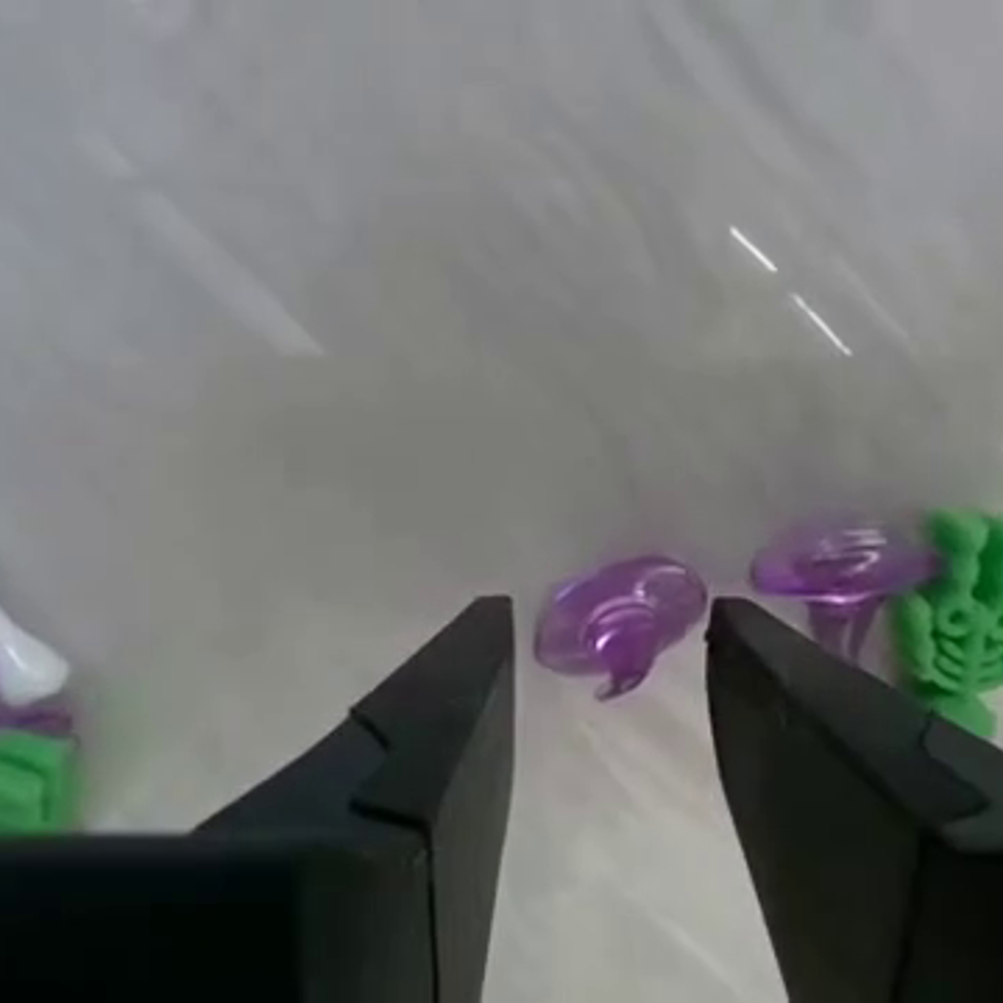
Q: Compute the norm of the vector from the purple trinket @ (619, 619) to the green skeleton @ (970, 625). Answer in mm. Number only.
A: 44
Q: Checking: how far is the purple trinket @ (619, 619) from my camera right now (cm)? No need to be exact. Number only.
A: 12
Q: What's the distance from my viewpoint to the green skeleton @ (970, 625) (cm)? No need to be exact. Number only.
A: 11
